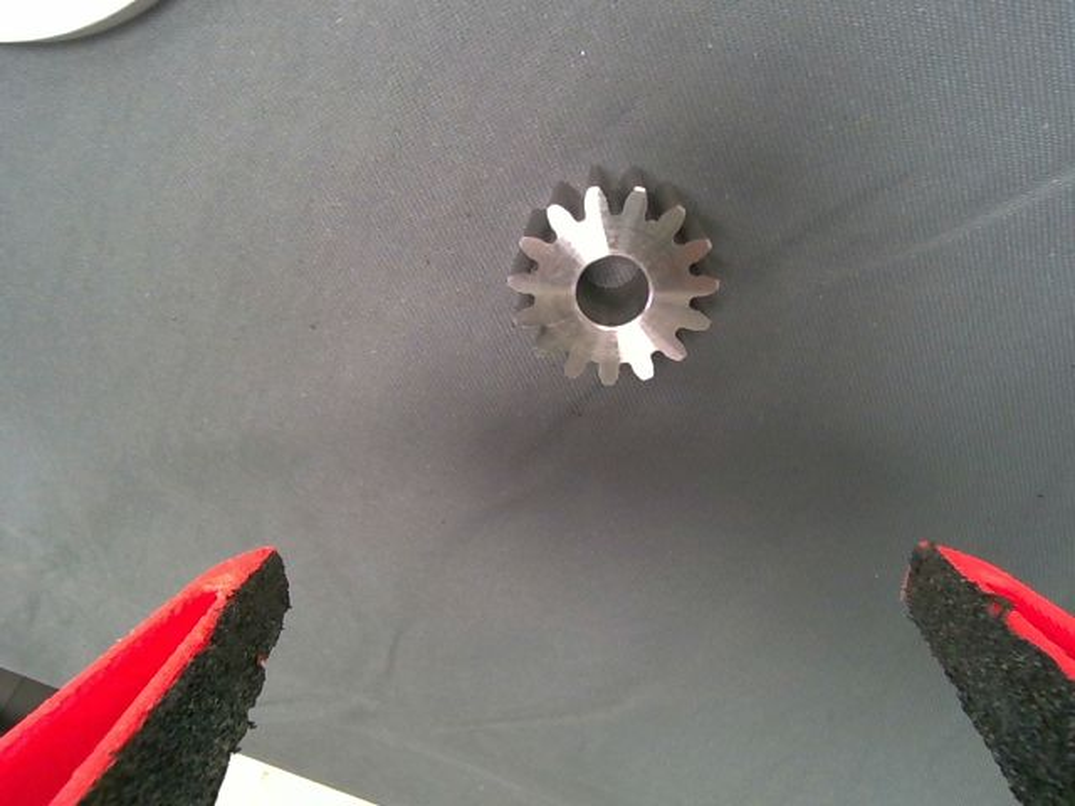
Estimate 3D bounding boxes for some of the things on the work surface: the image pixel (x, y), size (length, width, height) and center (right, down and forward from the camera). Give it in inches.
silver metal gear: [610, 291], [1.5, 1.5, 1.0], [0.6, -1.1, 5.5] in

